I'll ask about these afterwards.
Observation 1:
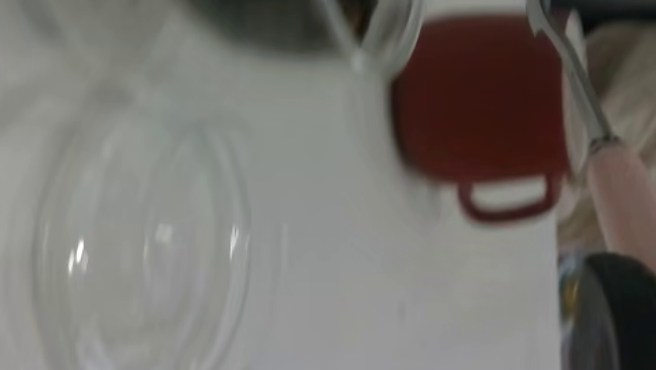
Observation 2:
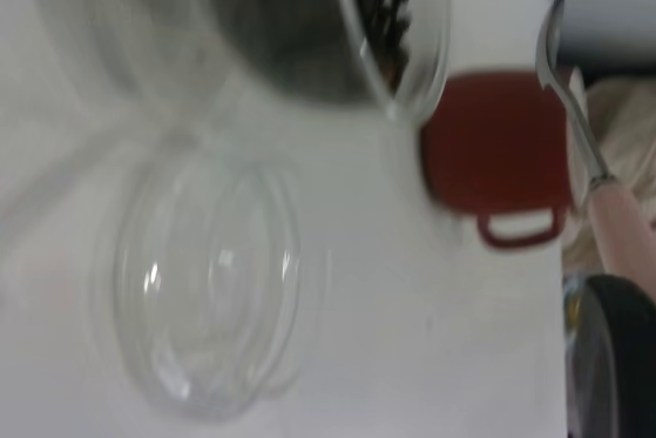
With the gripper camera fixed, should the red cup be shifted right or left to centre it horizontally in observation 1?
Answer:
Left
